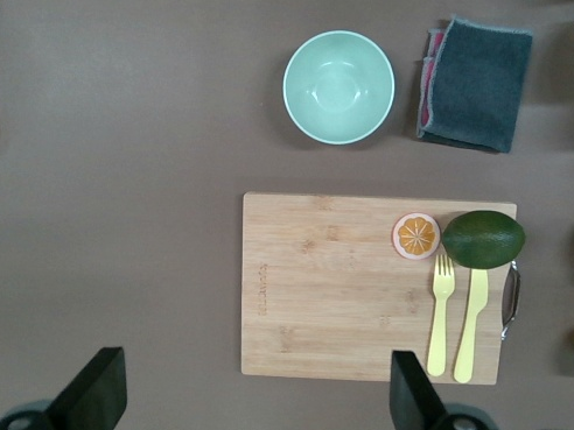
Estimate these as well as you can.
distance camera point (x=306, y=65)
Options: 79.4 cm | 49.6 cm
49.6 cm
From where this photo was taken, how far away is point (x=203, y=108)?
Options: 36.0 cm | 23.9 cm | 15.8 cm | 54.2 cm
54.2 cm
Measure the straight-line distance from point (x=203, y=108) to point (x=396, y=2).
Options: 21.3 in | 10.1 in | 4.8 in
10.1 in
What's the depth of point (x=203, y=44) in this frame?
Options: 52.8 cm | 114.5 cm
52.8 cm
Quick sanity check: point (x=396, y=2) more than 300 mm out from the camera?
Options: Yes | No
Yes
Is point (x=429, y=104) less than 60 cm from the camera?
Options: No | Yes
Yes
